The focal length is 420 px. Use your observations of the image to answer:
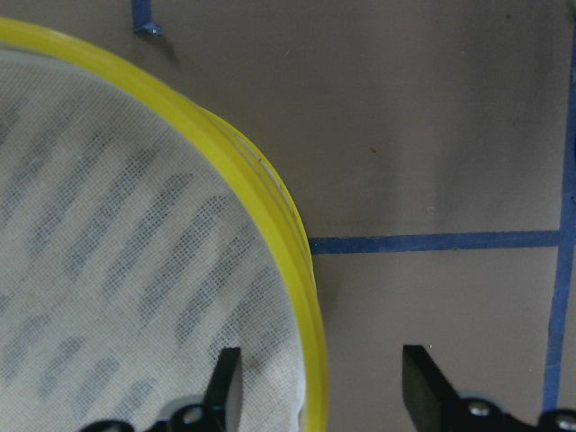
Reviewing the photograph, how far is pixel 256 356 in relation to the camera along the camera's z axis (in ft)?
0.62

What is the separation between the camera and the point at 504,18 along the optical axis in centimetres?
25.1

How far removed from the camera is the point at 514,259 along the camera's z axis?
0.28 m

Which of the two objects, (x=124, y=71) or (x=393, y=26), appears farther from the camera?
(x=393, y=26)

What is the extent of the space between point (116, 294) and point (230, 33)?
0.16 metres

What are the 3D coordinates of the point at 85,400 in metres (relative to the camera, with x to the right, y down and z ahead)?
(-0.100, 0.091, 0.205)

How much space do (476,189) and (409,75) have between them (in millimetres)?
84

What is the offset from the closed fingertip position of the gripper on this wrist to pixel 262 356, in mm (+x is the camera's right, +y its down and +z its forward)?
(-24, 6, 29)

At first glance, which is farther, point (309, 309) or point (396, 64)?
point (396, 64)

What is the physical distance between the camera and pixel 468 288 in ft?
0.92

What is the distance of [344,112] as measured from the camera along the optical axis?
10.15 inches

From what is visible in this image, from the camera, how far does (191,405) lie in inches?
4.36

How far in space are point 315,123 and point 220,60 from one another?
68 mm

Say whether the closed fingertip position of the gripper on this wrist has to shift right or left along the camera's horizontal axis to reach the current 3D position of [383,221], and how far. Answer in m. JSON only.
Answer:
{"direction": "right", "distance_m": 0.049}

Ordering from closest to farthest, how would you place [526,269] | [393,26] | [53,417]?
[53,417] < [393,26] < [526,269]

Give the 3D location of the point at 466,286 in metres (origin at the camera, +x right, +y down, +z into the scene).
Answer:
(0.118, 0.047, 0.280)

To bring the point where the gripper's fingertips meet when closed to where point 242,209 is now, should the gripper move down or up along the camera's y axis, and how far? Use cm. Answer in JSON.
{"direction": "up", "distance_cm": 6.1}

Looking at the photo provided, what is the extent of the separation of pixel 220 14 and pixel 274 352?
191 mm

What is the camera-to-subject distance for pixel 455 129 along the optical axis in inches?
10.31

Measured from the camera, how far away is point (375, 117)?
10.20 inches

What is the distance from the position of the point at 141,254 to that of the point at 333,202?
0.12m

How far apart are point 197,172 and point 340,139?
0.11m

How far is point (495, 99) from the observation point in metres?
0.26

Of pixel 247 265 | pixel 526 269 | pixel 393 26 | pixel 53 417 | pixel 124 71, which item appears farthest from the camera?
pixel 526 269

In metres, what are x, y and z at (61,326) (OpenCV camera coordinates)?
(-0.110, 0.053, 0.201)

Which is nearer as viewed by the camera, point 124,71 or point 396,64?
point 124,71

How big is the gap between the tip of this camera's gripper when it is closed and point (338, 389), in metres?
0.15
